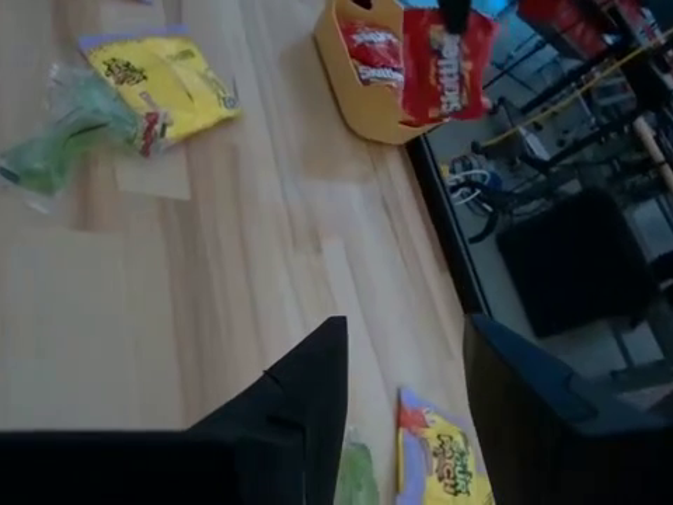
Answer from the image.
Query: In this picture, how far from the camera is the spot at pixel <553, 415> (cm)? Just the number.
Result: 6.1
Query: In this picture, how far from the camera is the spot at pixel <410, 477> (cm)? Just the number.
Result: 28.6
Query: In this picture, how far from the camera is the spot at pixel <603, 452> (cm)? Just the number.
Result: 5.1
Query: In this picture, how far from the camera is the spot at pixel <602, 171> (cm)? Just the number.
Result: 255.2
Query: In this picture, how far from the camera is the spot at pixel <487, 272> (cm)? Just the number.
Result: 225.6
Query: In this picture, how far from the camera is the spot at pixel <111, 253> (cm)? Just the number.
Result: 23.2
